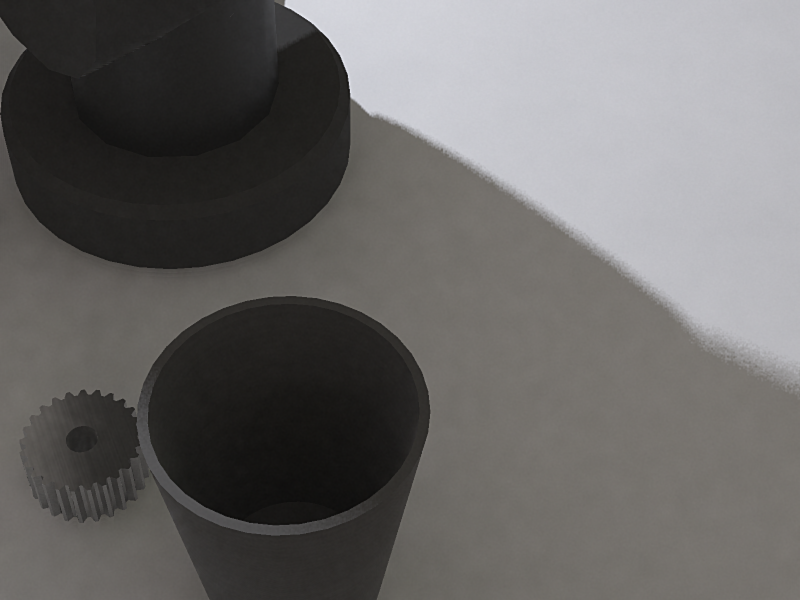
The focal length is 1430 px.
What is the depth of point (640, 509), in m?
0.488
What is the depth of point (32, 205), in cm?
55.7
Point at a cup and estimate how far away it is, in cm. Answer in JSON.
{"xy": [285, 447], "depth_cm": 46.3}
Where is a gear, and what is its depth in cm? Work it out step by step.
Pixel: (84, 456)
Edge pixels: (68, 392), (97, 520)
Size in the image = √((97 − 68)² + (520 − 392)²) = 131 px
Physical size ≈ 4.5 cm
Depth = focal length × physical size / size in the image = 1430 × 4.5 / 131 = 49.1 cm
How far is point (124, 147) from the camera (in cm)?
54.2
